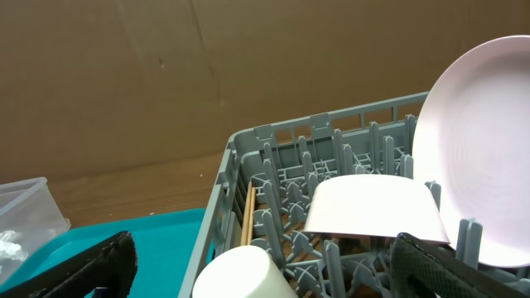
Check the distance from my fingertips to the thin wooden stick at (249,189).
Roughly 330 mm

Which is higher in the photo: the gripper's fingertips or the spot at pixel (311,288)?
The gripper's fingertips

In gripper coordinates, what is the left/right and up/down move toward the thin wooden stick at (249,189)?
Left by 22 mm, down by 165 mm

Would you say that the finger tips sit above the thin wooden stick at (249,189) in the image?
No

